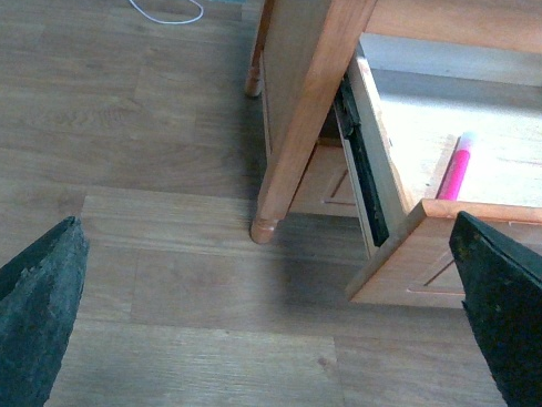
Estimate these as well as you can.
[INFO] the marker L/R of the fingertips: right
[INFO] forward fingertip travel left to the marker: 29.6 centimetres
